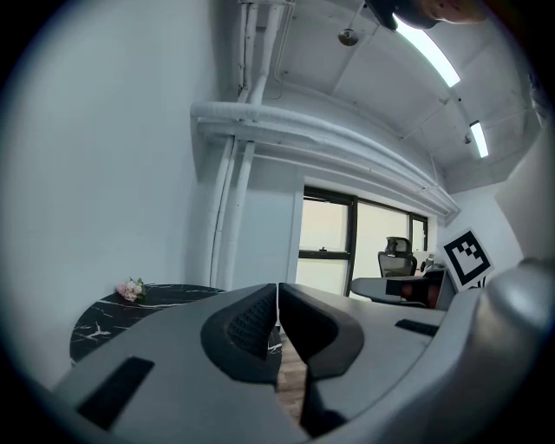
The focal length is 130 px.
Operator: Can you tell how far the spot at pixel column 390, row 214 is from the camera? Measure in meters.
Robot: It's 2.117 m away.
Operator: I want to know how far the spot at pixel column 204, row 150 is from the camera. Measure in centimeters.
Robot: About 125.5 cm from the camera.
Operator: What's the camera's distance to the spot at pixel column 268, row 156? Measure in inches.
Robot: That's 57.3 in.
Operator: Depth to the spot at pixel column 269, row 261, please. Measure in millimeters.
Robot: I'd estimate 1354 mm.
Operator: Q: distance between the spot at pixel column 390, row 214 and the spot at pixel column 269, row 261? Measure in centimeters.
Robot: Just about 251.6 cm.
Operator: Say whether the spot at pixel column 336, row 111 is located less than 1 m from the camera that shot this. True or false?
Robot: false
